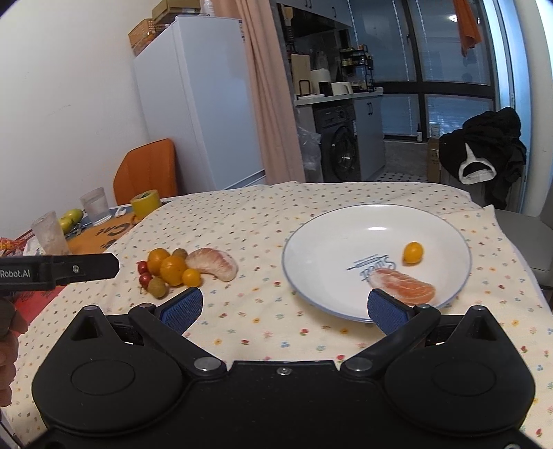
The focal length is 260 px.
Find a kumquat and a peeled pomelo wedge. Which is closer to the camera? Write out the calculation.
Kumquat: pixel (413, 252), depth ≈ 26.0 cm
Peeled pomelo wedge: pixel (216, 263), depth ≈ 32.8 cm
Compare the depths: 26.0 < 32.8
Closer: kumquat
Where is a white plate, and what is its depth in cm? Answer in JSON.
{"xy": [318, 241], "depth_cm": 32.2}
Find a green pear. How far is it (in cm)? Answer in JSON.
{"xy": [71, 218], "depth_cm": 67.1}
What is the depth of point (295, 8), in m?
1.360
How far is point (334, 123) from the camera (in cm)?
172.9
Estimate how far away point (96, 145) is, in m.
1.064
